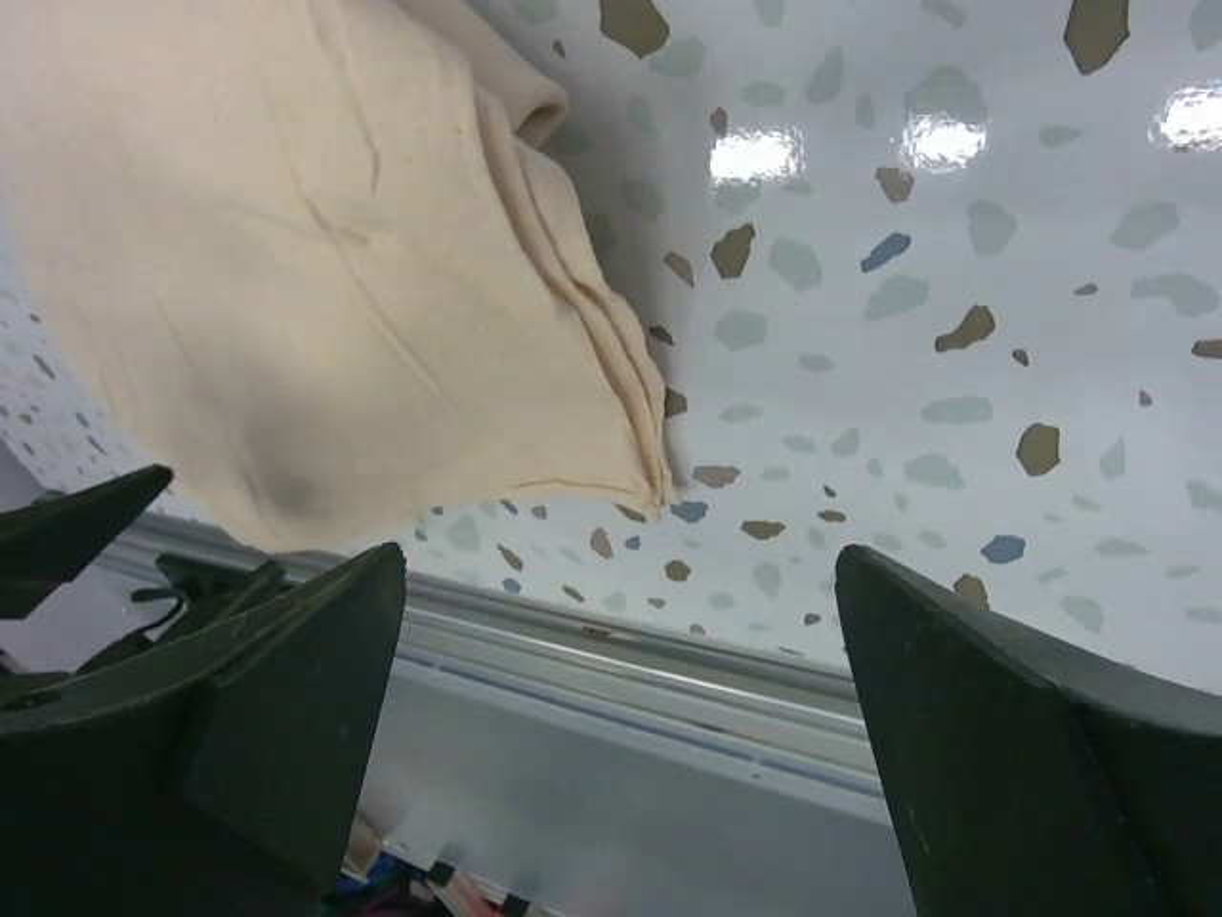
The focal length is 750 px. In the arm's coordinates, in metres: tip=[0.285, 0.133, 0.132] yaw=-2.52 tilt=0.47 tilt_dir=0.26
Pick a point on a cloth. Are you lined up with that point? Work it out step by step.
Cloth: pixel (302, 243)
Going straight down, the gripper lands at: (793, 288)
Offset right in the picture: about -0.135 m
Offset up in the picture: about 0.016 m
Picture right, in the arm's axes = (cos(yaw), sin(yaw)) = (cos(-2.52), sin(-2.52)) = (-0.813, -0.582)
Picture up, in the arm's axes = (-sin(yaw), cos(yaw)) = (0.582, -0.813)
Move = offset right * picture right + offset up * picture up = -0.135 * (-0.813, -0.582) + 0.016 * (0.582, -0.813) = (0.119, 0.066) m
Target = tip + move = (0.285, 0.133) + (0.119, 0.066) = (0.404, 0.199) m
Length of the move = sqrt(0.119^2 + 0.066^2) = 0.136 m
Lined up (within 0.02 m)? 0.136 >= 0.02, so no
